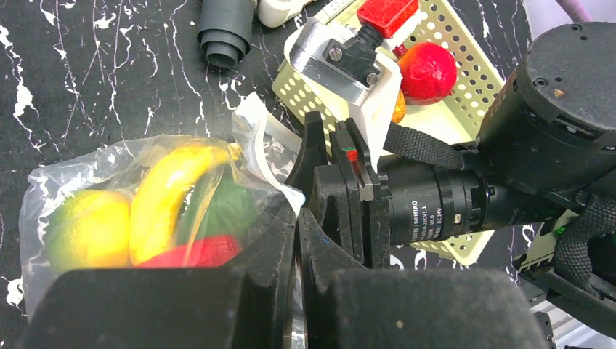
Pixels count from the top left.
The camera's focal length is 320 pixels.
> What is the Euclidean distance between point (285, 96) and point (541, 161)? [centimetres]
Somewhere around 24.9 centimetres.
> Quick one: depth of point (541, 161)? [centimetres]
Looks like 13.2 centimetres.
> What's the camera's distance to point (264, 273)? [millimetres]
Close to 74 millimetres.
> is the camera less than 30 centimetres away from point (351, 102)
Yes
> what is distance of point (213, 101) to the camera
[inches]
I'd say 13.0 inches.
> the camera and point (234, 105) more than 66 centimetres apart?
No
